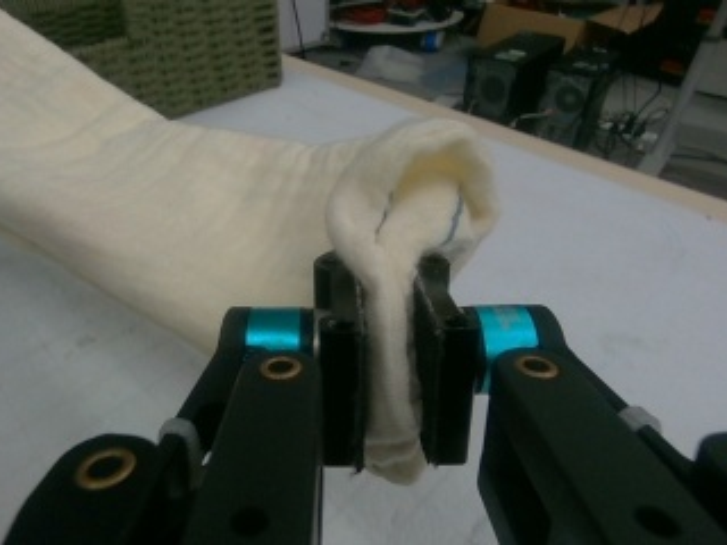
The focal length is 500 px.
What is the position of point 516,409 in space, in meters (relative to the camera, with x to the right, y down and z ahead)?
(0.019, 0.017, 0.063)

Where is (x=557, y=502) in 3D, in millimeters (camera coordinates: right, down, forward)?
(20, 24, 53)

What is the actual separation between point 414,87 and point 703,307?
2.264 m

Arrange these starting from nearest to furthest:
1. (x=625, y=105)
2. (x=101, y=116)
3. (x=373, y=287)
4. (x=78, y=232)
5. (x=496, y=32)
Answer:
(x=373, y=287) < (x=78, y=232) < (x=101, y=116) < (x=625, y=105) < (x=496, y=32)

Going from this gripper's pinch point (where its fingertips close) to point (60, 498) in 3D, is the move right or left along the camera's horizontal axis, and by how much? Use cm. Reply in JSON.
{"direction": "left", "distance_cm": 3.0}

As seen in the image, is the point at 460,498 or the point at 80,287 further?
the point at 80,287

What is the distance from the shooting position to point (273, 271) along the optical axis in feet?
0.474

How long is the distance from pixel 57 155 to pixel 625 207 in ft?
1.112

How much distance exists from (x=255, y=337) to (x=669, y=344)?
0.240 m

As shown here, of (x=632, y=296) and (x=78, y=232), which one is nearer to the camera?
(x=78, y=232)

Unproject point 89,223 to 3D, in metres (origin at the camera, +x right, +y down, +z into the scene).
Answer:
(-0.083, -0.015, 0.143)

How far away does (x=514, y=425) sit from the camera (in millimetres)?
64

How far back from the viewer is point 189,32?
413 mm

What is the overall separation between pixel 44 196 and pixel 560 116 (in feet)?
5.577

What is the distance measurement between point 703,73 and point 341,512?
71.62 inches

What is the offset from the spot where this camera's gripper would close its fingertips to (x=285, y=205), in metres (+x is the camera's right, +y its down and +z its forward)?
(-0.024, -0.026, 0.032)

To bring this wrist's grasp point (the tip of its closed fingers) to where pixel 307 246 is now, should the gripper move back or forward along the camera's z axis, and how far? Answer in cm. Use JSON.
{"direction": "forward", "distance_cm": 2.9}

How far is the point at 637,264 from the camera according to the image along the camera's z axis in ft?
0.986

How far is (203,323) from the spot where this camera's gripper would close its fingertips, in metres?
0.056

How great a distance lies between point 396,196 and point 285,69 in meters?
0.500

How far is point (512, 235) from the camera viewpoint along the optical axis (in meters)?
0.318

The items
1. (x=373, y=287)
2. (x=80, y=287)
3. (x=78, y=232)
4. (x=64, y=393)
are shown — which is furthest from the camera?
(x=80, y=287)

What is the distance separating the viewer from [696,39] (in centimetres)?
229.9

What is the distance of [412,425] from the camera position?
3.46 inches

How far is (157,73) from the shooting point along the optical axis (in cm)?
40.8

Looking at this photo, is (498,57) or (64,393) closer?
(64,393)

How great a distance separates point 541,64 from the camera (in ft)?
5.342
